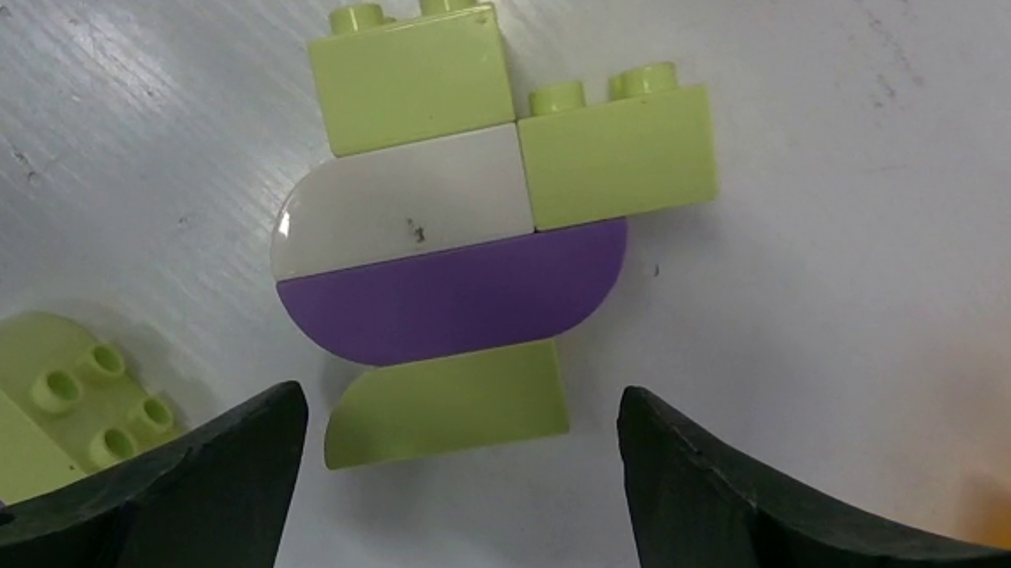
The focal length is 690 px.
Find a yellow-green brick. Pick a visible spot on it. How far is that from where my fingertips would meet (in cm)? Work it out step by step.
Where the fingertips would meet: pixel (458, 399), depth ≈ 14.9 cm
Yellow-green brick: pixel (402, 81), depth ≈ 11.1 cm
Ahead = object depth - fingertip depth = 11.1 - 14.9 = -3.8 cm
Right of the fingertips ≈ -0.8 cm
Down from the fingertips ≈ -5.6 cm
Total distance = √(ahead² + right² + down²) = √((-3.8)² + (-0.8)² + (-5.6)²) = 6.8 cm
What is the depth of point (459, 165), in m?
0.114
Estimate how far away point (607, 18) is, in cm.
13.5
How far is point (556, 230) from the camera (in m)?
0.117
